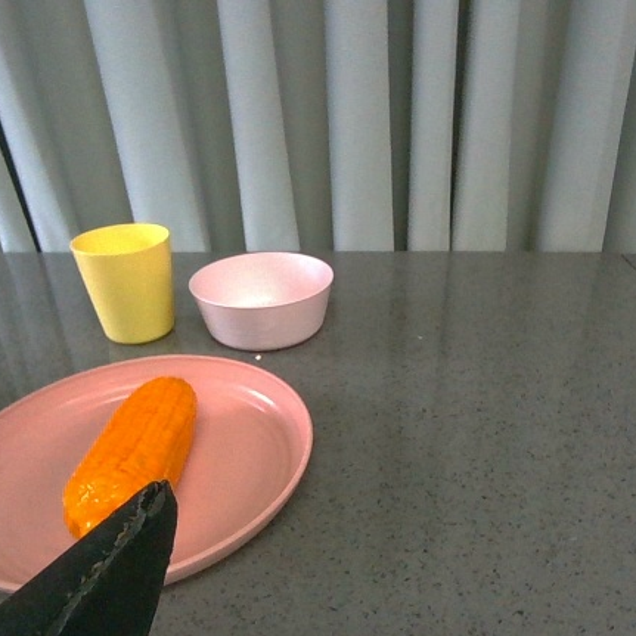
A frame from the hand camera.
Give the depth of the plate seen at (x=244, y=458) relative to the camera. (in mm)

355 mm

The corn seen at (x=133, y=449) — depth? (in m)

0.30 m

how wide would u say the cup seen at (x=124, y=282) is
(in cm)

7 cm

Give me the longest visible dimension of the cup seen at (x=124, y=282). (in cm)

11 cm

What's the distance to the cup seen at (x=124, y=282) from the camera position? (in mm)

460 mm

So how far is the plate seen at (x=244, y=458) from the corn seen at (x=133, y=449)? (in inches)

3 in

